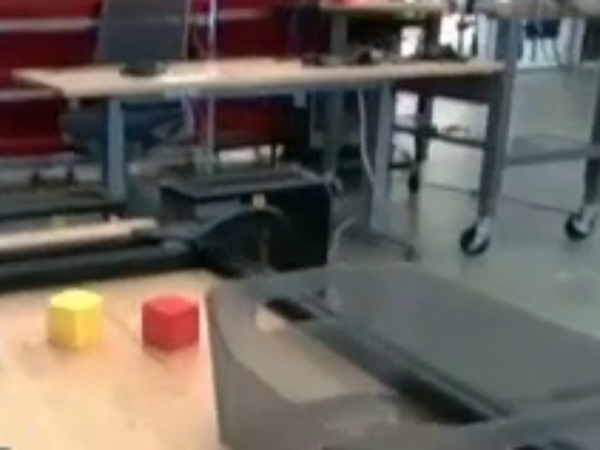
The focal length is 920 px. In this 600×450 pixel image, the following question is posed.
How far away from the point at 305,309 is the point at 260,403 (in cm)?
16.9

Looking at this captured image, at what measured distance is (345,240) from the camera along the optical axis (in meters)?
4.030

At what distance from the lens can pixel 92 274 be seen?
30.51 inches

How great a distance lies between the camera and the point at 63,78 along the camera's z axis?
12.141 ft

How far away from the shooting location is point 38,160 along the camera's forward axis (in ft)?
13.454

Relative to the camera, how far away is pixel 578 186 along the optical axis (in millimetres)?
4983

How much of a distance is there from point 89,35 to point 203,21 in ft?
1.858

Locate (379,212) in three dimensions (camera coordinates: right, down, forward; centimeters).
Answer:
(33.2, -4.9, 436.2)

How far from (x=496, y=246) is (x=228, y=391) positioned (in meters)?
3.762

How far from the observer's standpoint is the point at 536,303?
3.495 metres

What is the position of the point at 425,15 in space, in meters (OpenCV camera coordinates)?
(0.518, -0.916, 4.449)

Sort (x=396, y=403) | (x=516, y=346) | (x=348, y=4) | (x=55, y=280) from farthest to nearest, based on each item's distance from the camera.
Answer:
(x=348, y=4) → (x=55, y=280) → (x=396, y=403) → (x=516, y=346)

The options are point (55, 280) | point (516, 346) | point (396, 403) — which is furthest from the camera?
point (55, 280)

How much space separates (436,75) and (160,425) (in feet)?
11.716

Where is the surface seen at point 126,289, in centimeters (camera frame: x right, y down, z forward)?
(-14.4, 5.3, 76.1)

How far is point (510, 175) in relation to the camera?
518.1cm

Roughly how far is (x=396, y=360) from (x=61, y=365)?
0.216 metres

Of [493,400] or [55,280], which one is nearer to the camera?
[493,400]

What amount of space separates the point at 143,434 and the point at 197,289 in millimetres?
264

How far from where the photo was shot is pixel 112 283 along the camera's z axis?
0.776 m

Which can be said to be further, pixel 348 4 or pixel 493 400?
pixel 348 4

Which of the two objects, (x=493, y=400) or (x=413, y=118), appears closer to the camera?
(x=493, y=400)

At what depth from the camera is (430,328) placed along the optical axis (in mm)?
568
